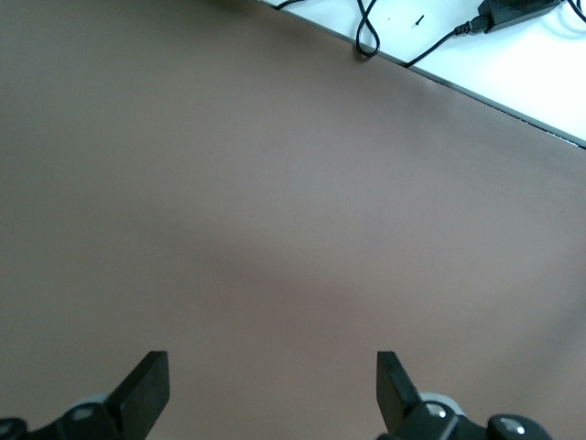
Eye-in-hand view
Quick one: depth of pixel (410, 353)? No need to be exact. Answer: about 0.58 m
Depth to pixel (247, 292), please. No need to be exact. Answer: about 0.58 m
Give me the direct distance from pixel (130, 60) to pixel (434, 69). No need to be exact. Answer: about 0.49 m
Estimate the camera's range to pixel (106, 32). No need to be exact. Answer: about 0.56 m
